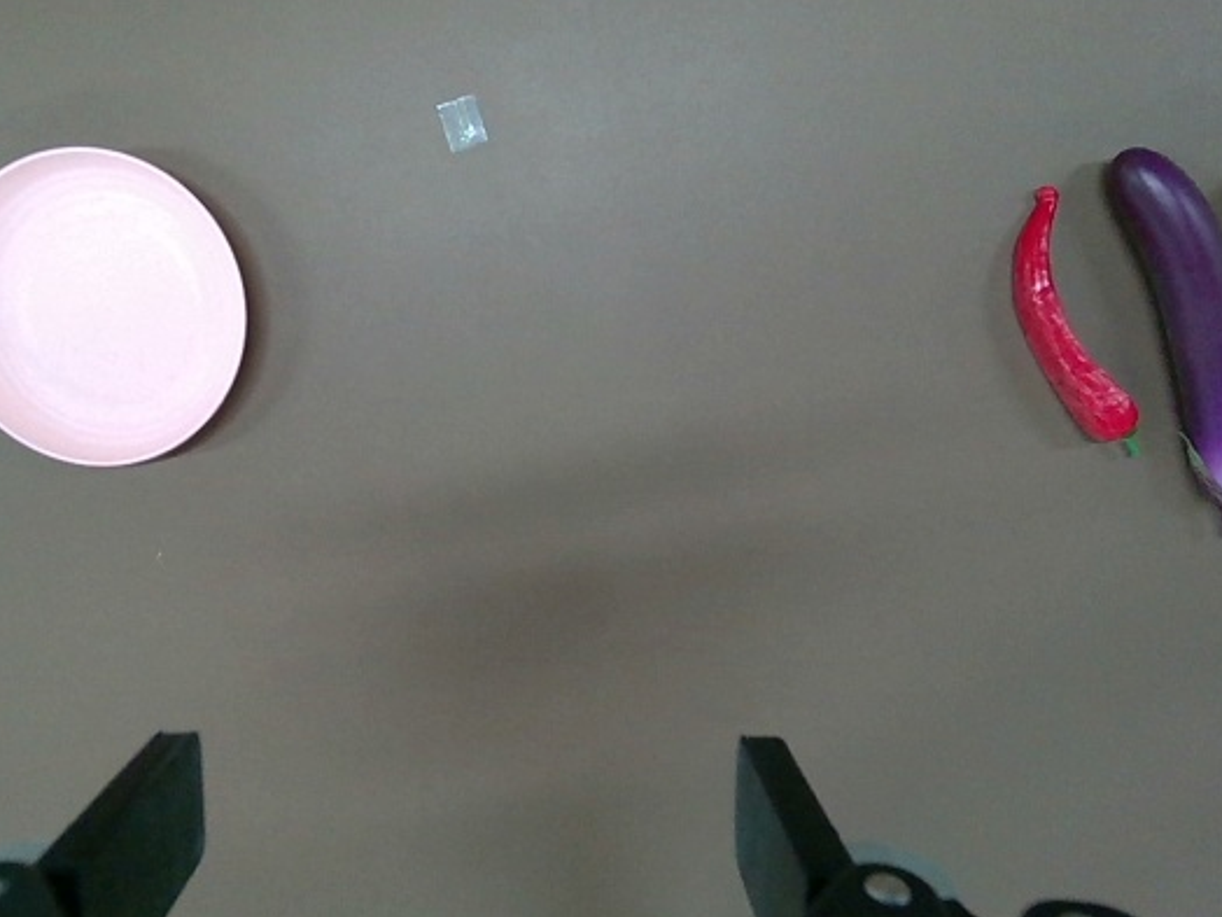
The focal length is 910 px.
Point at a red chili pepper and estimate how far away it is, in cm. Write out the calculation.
Location: (1099, 404)
Opposite edges: (1026, 223), (1106, 439)
Size in pixels = √((1106 - 1026)² + (439 - 223)²) = 230 px
Actual size ≈ 14.1 cm
Depth = focal length × actual size / size in pixels = 910 × 14.1 / 230 = 55.8 cm
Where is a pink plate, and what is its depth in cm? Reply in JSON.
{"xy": [89, 285], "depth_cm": 57.5}
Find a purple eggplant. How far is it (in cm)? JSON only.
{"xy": [1167, 218], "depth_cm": 51.3}
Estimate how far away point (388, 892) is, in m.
0.639
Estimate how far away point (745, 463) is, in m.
0.578
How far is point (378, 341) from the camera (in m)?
0.577
